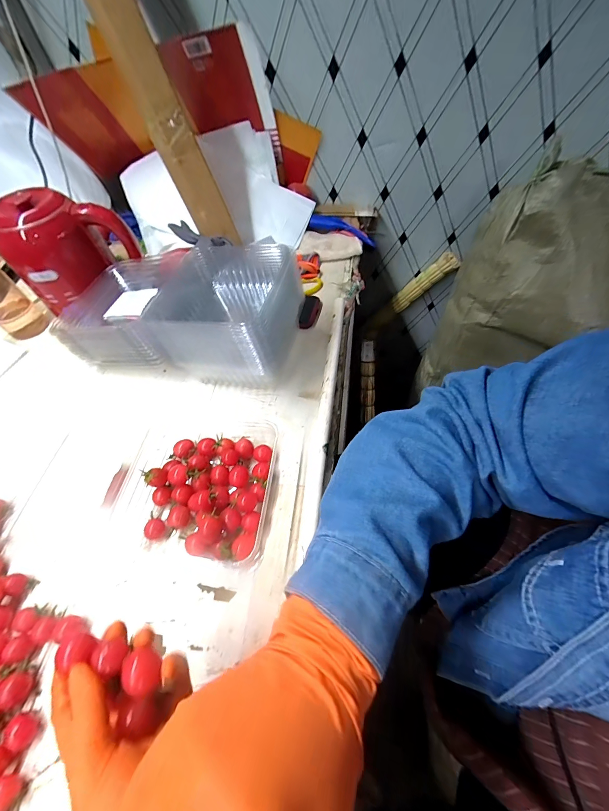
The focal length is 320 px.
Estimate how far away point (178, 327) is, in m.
0.444
